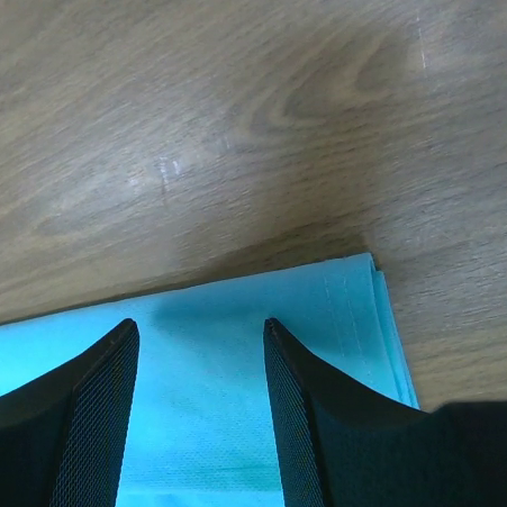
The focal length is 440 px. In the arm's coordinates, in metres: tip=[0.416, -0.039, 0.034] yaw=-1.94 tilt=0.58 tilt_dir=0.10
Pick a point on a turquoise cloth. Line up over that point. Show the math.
Turquoise cloth: pixel (199, 472)
Where the gripper would land: (212, 309)
Gap right in the image ≈ -0.006 m
Gap up in the image ≈ -0.077 m
Image right, in the arm's axes = (cos(yaw), sin(yaw)) = (cos(-1.94), sin(-1.94)) = (-0.361, -0.933)
Image up, in the arm's axes = (-sin(yaw), cos(yaw)) = (0.933, -0.361)
Move = gap right · image right + gap up · image up = -0.006 · (-0.361, -0.933) + (-0.077) · (0.933, -0.361) = (-0.070, 0.033) m
Goal = tip + move = (0.416, -0.039) + (-0.070, 0.033) = (0.346, -0.006) m
Distance to move = √((-0.070)² + 0.033²) = 0.077 m
Lined up before the move (within 0.02 m)? 0.077 ≥ 0.02, so no
